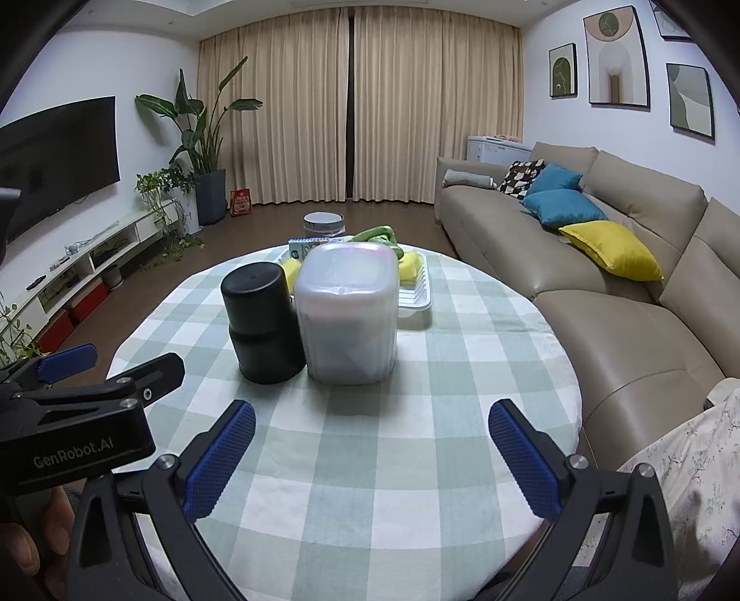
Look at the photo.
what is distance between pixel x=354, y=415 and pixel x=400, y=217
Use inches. Approximately 92.6 in.
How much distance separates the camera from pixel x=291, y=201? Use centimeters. Approximately 286.6 cm.
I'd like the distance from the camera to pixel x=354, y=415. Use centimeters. Approximately 27.1 cm.
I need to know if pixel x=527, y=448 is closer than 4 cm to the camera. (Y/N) N.
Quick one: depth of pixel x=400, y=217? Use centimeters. Approximately 238.1 cm.
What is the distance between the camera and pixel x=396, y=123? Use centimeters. Approximately 234.1 cm.
